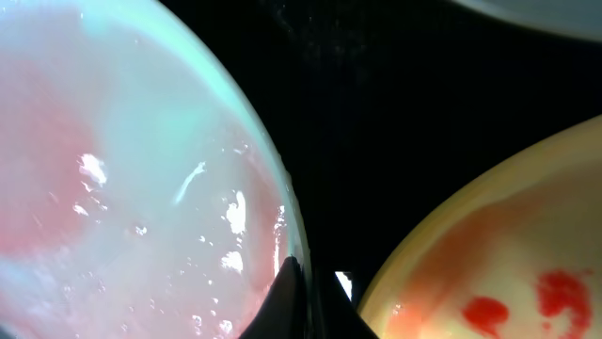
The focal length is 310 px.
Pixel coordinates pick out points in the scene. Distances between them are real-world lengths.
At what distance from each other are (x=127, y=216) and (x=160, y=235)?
1.6 cm

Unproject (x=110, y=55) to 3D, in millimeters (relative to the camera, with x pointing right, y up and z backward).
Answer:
(-64, 38, -103)

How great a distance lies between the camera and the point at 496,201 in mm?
81

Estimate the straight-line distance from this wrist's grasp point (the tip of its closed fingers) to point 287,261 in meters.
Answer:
0.012

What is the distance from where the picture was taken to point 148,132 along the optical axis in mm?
108

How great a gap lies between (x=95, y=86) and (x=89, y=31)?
1.8 centimetres

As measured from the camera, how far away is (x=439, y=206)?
0.090 metres

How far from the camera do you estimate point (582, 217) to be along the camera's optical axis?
7.7 centimetres

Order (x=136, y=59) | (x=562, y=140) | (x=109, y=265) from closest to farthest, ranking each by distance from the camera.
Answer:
(x=562, y=140)
(x=136, y=59)
(x=109, y=265)

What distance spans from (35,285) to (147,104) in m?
0.108

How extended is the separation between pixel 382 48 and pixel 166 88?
6.9cm

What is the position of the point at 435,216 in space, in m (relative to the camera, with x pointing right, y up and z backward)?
(0.041, -0.014, -0.091)

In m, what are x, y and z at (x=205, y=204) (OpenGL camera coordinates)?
(-0.033, -0.013, -0.109)

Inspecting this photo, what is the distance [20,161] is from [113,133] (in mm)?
49

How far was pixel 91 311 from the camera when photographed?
5.37 inches

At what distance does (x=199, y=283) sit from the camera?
0.391ft

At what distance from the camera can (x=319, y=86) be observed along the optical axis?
0.090 meters

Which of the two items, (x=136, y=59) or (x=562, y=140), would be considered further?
(x=136, y=59)

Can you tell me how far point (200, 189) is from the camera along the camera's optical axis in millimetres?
108

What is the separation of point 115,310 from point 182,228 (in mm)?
58

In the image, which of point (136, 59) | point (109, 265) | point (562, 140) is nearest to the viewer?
point (562, 140)

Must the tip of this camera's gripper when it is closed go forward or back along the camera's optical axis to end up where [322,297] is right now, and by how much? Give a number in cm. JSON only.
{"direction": "back", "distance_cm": 2.7}

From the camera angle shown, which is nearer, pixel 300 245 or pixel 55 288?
pixel 300 245

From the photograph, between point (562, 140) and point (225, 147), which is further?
point (225, 147)

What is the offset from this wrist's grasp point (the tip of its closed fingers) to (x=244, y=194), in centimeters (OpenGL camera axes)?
(-1.8, 2.6, -0.9)

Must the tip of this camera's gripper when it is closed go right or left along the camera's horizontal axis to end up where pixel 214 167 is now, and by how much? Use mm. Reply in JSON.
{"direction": "left", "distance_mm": 28}

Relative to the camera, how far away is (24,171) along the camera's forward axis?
0.412 ft
